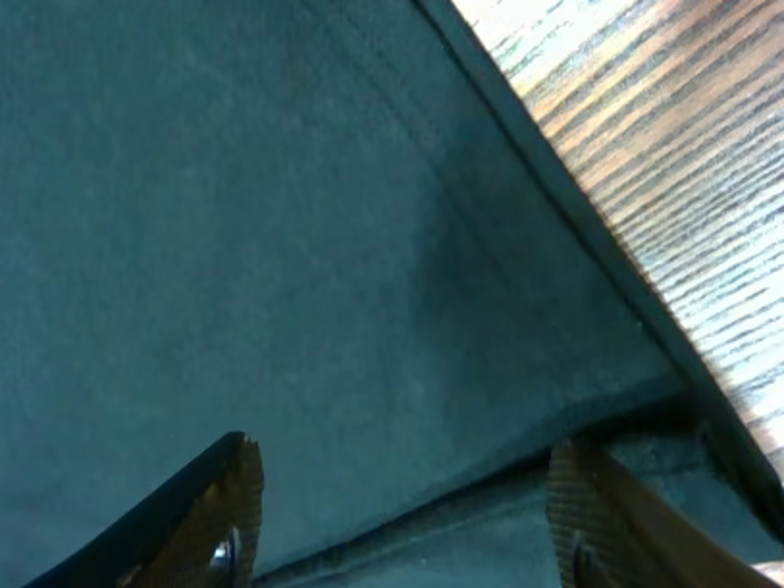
Relative to the gripper, how far over to the left or right is the black cloth at (191, 213)? -> 57 mm left
Along the direction of approach, how far does the black cloth at (191, 213) lie ahead of the tips? -> roughly 83 mm
How far should the fingers shift up or down, in the wrist frame, to be in line with the black cloth at (191, 213)? -> 8 mm up
